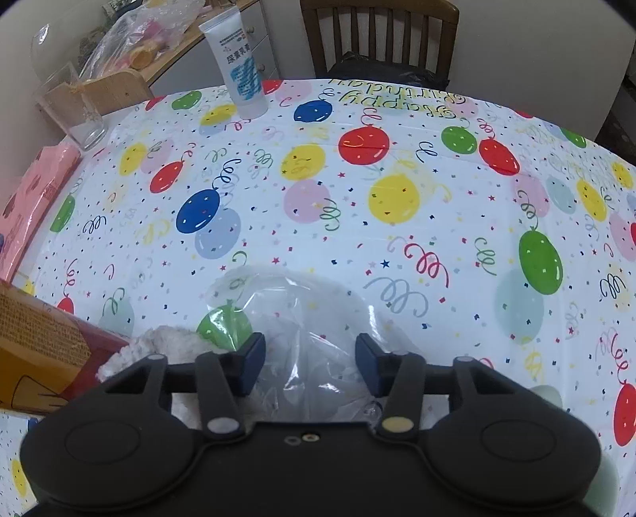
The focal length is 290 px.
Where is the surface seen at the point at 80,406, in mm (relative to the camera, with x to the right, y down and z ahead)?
(-55, 32, 48)

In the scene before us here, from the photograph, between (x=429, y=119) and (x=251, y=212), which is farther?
(x=429, y=119)

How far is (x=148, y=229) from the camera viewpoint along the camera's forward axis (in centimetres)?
23.2

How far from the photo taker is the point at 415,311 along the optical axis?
0.562 feet

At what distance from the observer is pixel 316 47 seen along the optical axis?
2.401 ft

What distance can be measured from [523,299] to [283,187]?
0.197 m

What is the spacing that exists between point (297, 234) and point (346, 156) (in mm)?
84

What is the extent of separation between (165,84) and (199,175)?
311mm

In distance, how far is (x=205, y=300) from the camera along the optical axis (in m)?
0.194

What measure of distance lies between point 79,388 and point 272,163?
0.220 meters

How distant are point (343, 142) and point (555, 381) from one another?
0.250 meters

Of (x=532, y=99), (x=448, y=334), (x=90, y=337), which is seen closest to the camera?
(x=90, y=337)

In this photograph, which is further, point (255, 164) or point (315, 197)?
point (255, 164)

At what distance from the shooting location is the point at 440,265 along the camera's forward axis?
18.1 cm

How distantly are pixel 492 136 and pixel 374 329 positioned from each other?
22.4cm

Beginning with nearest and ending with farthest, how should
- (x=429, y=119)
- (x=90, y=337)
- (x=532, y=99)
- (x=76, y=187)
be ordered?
1. (x=90, y=337)
2. (x=429, y=119)
3. (x=76, y=187)
4. (x=532, y=99)

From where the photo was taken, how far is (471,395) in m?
0.065

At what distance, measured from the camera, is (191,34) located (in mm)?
440

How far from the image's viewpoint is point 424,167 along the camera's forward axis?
0.218 metres

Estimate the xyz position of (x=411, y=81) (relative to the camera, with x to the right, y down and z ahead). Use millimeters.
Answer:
(269, -513, 652)

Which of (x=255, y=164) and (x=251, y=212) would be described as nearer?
(x=251, y=212)

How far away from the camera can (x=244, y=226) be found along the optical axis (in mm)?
217

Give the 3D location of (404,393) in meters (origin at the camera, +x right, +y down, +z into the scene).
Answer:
(0.024, 0.031, 0.069)
